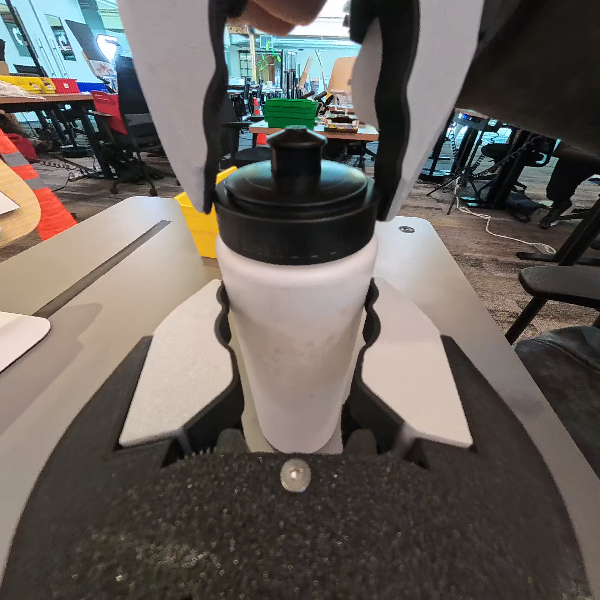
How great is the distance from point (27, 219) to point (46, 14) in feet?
23.369

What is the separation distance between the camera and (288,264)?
0.086 meters

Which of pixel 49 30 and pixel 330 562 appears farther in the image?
pixel 49 30

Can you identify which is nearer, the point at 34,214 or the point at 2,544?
the point at 2,544

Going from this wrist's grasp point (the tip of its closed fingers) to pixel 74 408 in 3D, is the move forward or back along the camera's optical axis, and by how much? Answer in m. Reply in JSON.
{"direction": "forward", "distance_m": 0.089}

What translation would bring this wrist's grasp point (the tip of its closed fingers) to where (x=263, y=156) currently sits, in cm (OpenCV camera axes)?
(-28.3, -110.9, 182.2)

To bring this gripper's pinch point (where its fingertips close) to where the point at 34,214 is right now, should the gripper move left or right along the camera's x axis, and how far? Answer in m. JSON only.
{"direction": "left", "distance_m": 0.281}

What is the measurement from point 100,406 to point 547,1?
0.258m

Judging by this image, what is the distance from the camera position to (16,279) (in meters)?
0.374

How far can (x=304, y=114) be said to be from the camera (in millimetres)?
1396

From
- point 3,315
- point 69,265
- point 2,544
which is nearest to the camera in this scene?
point 2,544

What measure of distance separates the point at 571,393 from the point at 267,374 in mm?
423

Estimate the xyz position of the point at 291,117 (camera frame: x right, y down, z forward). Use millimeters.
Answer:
(-46, -1021, 1413)

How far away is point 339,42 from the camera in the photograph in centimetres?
462.8

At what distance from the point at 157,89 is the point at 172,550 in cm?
10.5

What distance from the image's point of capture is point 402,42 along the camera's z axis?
0.245 ft

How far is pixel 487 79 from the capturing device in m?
0.163

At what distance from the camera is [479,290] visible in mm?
1519

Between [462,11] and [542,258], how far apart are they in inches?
96.01

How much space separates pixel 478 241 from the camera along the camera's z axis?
2.031m

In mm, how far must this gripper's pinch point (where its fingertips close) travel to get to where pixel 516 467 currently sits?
111

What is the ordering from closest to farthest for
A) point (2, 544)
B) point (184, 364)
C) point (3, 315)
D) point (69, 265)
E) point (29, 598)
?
1. point (29, 598)
2. point (184, 364)
3. point (2, 544)
4. point (3, 315)
5. point (69, 265)

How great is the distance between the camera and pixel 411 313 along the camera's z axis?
0.099 m

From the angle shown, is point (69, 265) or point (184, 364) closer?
point (184, 364)

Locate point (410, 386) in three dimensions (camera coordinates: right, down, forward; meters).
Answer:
(0.031, 0.024, 0.071)

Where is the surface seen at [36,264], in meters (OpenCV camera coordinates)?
(-0.427, -0.058, 0.408)

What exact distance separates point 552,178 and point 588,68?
294.6 cm
